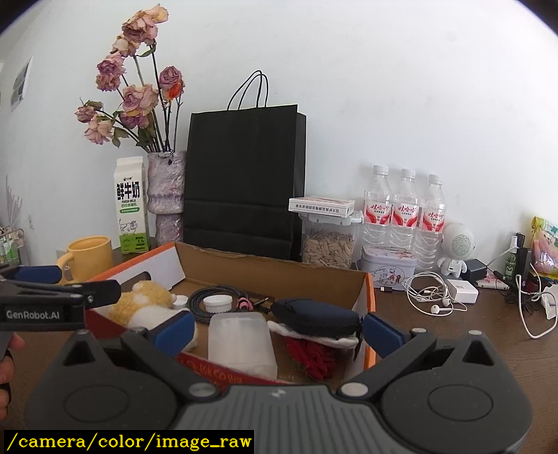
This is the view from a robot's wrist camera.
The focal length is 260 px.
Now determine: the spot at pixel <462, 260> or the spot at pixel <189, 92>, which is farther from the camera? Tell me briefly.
The spot at pixel <189, 92>, by depth.
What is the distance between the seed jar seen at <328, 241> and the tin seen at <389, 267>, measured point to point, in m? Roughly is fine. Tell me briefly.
0.12 m
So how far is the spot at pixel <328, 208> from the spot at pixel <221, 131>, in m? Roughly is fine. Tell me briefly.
Around 0.28 m, point to point.
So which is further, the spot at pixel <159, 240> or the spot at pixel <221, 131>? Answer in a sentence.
It's the spot at pixel <159, 240>.
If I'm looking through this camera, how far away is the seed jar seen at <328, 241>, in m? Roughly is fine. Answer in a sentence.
The camera is 0.48 m from the seed jar seen at <328, 241>.
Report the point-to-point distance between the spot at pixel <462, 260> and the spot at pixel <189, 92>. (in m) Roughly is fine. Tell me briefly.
Estimated: 0.80 m.
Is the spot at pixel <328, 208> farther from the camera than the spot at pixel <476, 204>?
no
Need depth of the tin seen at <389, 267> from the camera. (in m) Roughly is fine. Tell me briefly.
Approximately 0.44 m.
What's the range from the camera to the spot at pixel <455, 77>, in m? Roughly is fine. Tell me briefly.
0.40 m.
